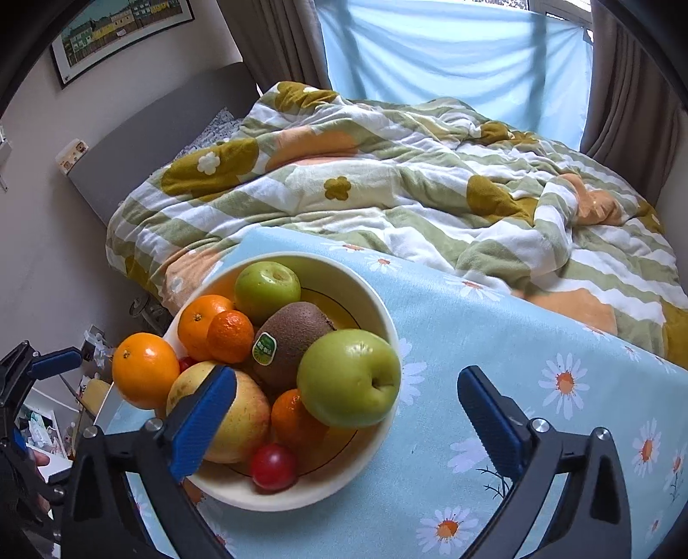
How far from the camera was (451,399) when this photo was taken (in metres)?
0.165

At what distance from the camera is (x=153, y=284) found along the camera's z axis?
650 mm

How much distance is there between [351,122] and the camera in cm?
62.3

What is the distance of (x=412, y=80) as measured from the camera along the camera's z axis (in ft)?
3.109

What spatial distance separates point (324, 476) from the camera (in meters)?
0.131

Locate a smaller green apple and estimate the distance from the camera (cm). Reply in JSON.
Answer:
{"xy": [268, 287], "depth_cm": 18.3}

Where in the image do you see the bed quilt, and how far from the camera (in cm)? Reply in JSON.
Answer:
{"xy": [387, 181], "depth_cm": 55.3}

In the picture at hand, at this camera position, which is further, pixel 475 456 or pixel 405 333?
pixel 405 333

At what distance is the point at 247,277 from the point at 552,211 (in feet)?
1.860

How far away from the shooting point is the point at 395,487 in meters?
0.138

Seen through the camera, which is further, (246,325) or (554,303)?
(554,303)

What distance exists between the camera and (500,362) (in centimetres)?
17.1

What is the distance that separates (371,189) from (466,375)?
53.5cm

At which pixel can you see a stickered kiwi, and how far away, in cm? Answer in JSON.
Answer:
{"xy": [290, 340], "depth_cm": 15.6}

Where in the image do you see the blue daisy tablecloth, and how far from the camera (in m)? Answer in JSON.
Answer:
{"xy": [538, 344], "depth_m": 0.170}

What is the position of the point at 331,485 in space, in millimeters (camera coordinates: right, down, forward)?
(-7, 106, 118)

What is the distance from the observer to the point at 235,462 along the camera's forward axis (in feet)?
0.446

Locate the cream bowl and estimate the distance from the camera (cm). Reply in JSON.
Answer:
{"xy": [383, 310], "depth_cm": 17.3}

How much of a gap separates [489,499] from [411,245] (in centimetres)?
39.9

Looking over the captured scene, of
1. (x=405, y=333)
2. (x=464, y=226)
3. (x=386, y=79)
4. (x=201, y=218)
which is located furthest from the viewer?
(x=386, y=79)

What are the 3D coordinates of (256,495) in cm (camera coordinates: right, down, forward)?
(-5.5, 12.6, 12.3)

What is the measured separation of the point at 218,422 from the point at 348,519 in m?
0.120

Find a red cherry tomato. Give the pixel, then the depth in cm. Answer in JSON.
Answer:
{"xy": [274, 468], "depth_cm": 12.9}
